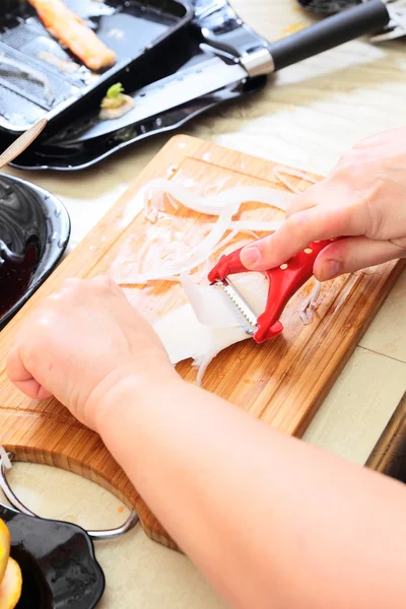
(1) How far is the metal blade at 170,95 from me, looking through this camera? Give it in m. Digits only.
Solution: 0.834
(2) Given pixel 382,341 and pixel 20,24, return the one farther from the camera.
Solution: pixel 20,24
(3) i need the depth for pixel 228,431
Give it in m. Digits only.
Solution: 0.525
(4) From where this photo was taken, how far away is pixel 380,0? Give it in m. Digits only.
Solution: 0.877
